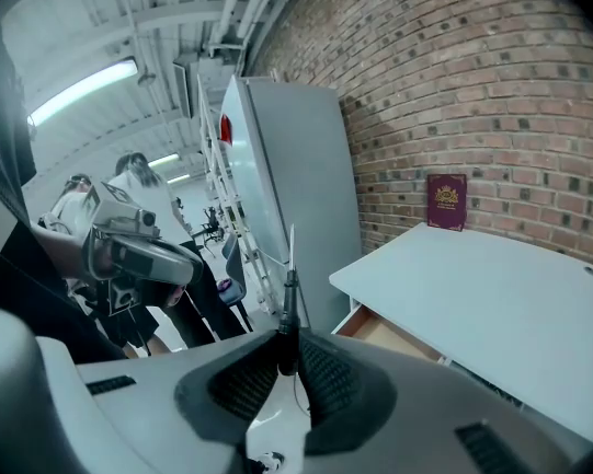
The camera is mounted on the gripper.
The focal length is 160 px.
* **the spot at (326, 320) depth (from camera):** 98 centimetres
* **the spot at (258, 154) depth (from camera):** 61 centimetres
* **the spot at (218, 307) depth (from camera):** 85 centimetres
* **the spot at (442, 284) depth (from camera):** 32 centimetres
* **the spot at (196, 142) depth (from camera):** 297 centimetres
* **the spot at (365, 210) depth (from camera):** 97 centimetres
